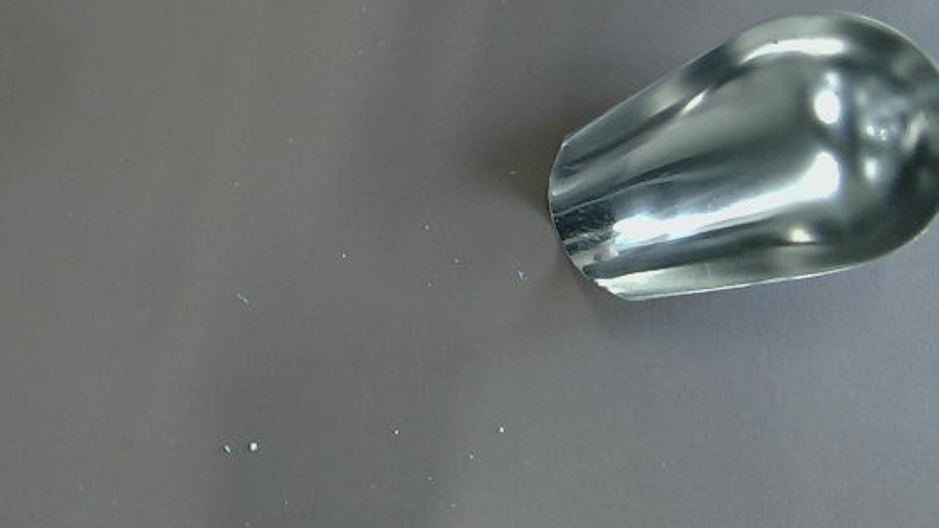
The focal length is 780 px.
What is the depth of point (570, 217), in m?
0.323
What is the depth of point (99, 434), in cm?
32.8
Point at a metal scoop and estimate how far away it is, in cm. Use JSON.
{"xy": [753, 162], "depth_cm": 30.7}
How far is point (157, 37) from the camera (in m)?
0.357
